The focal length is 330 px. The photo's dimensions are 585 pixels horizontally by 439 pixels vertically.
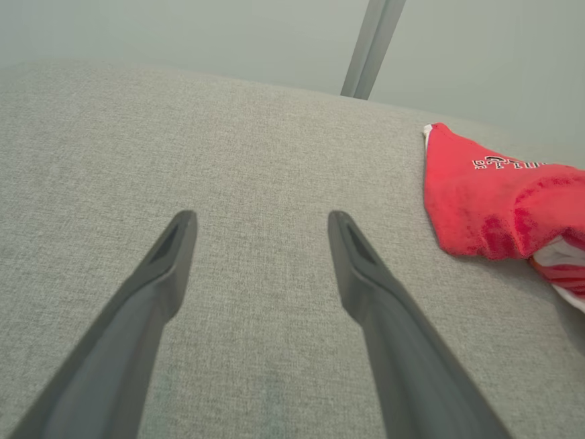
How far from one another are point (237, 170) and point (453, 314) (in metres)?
0.172

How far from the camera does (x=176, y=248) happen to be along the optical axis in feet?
0.274

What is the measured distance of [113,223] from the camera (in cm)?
19.0

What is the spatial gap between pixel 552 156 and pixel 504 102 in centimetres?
46.6

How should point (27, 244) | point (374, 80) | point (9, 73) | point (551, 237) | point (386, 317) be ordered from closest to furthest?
1. point (386, 317)
2. point (27, 244)
3. point (551, 237)
4. point (9, 73)
5. point (374, 80)

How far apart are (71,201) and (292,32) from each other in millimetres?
607

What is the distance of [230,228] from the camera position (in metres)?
0.208

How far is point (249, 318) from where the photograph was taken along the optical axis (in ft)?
0.567

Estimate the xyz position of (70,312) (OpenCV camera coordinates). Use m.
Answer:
(-0.110, 0.047, 0.151)

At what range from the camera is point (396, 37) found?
68.5 cm

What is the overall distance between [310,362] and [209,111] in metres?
0.246

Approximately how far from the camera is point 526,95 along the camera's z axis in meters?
0.780

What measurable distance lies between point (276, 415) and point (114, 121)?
25.8 cm

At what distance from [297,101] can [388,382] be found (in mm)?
358

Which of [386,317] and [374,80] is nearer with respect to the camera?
[386,317]

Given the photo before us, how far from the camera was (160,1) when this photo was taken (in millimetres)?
591

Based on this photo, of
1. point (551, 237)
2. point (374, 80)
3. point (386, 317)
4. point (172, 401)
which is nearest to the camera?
point (386, 317)

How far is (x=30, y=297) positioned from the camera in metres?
0.150

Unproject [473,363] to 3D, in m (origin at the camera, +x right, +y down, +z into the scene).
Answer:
(0.095, 0.076, 0.186)

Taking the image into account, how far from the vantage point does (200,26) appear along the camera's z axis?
2.066ft

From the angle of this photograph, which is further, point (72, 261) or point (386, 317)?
point (72, 261)

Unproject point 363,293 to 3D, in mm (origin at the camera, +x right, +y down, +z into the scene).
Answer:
(17, 18, 83)

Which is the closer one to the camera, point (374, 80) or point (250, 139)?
point (250, 139)
